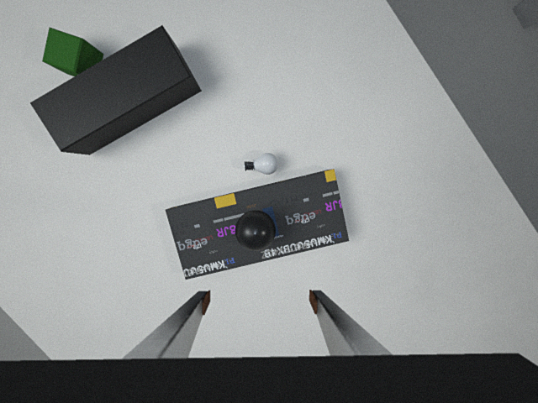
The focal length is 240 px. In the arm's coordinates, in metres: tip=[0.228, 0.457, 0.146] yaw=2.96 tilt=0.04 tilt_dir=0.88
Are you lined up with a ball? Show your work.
Ball: at (255, 230)
Where the gripper would land: (262, 240)
Error right in the picture ≈ -0.007 m
Error up in the picture ≈ 0.010 m
Picture right, in the arm's axes = (cos(yaw), sin(yaw)) = (cos(2.96), sin(2.96)) = (-0.984, 0.181)
Picture up, in the arm's axes = (-sin(yaw), cos(yaw)) = (-0.181, -0.984)
Move = error right * picture right + error up * picture up = -0.007 * (-0.984, 0.181) + 0.010 * (-0.181, -0.984) = (0.005, -0.011) m
Goal = tip + move = (0.228, 0.457) + (0.005, -0.011) = (0.233, 0.446) m
Distance to move = sqrt(0.005^2 + (-0.011)^2) = 0.012 m
Lined up (within 0.02 m)? 0.012 < 0.02, so yes
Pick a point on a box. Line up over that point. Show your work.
Box: at (292, 211)
Where the gripper would land: (262, 240)
Error right in the picture ≈ 0.034 m
Error up in the picture ≈ 0.022 m
Picture right, in the arm's axes = (cos(yaw), sin(yaw)) = (cos(2.96), sin(2.96)) = (-0.984, 0.181)
Picture up, in the arm's axes = (-sin(yaw), cos(yaw)) = (-0.181, -0.984)
Move = error right * picture right + error up * picture up = 0.034 * (-0.984, 0.181) + 0.022 * (-0.181, -0.984) = (-0.037, -0.015) m
Goal = tip + move = (0.228, 0.457) + (-0.037, -0.015) = (0.191, 0.442) m
Distance to move = sqrt((-0.037)^2 + (-0.015)^2) = 0.040 m
Lined up before the move (within 0.02 m)? 0.040 >= 0.02, so no
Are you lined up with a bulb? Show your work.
Bulb: at (263, 164)
Where the gripper would land: (262, 240)
Error right in the picture ≈ 0.000 m
Error up in the picture ≈ 0.075 m
Picture right, in the arm's axes = (cos(yaw), sin(yaw)) = (cos(2.96), sin(2.96)) = (-0.984, 0.181)
Picture up, in the arm's axes = (-sin(yaw), cos(yaw)) = (-0.181, -0.984)
Move = error right * picture right + error up * picture up = 0.000 * (-0.984, 0.181) + 0.075 * (-0.181, -0.984) = (-0.014, -0.074) m
Goal = tip + move = (0.228, 0.457) + (-0.014, -0.074) = (0.214, 0.383) m
Distance to move = sqrt((-0.014)^2 + (-0.074)^2) = 0.075 m
Lined up (within 0.02 m)? 0.075 >= 0.02, so no
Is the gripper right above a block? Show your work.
Block: at (117, 94)
Where the gripper would land: (262, 240)
Error right in the picture ≈ -0.145 m
Error up in the picture ≈ 0.141 m
Picture right, in the arm's axes = (cos(yaw), sin(yaw)) = (cos(2.96), sin(2.96)) = (-0.984, 0.181)
Picture up, in the arm's axes = (-sin(yaw), cos(yaw)) = (-0.181, -0.984)
Move = error right * picture right + error up * picture up = -0.145 * (-0.984, 0.181) + 0.141 * (-0.181, -0.984) = (0.117, -0.165) m
Goal = tip + move = (0.228, 0.457) + (0.117, -0.165) = (0.345, 0.292) m
Distance to move = sqrt(0.117^2 + (-0.165)^2) = 0.202 m
Lined up (within 0.02 m)? 0.202 >= 0.02, so no
